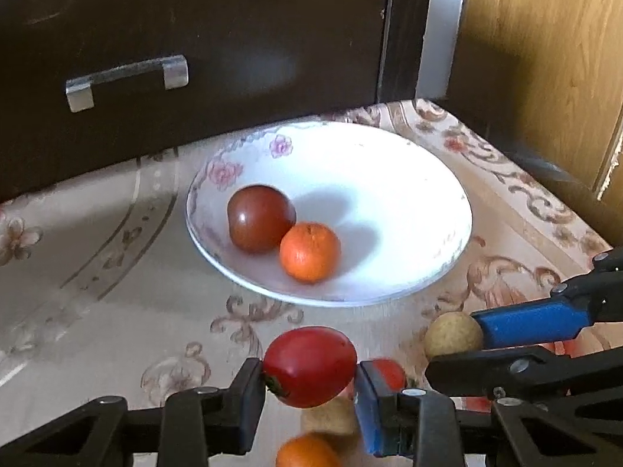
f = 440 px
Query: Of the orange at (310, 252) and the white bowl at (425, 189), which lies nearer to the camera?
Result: Should be the orange.
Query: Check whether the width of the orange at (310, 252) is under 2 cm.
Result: no
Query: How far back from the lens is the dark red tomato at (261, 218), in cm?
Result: Around 25.4 cm.
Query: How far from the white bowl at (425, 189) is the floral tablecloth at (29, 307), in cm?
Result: My estimate is 28.4 cm.
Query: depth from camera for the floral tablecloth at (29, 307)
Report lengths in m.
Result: Looks like 0.241 m.
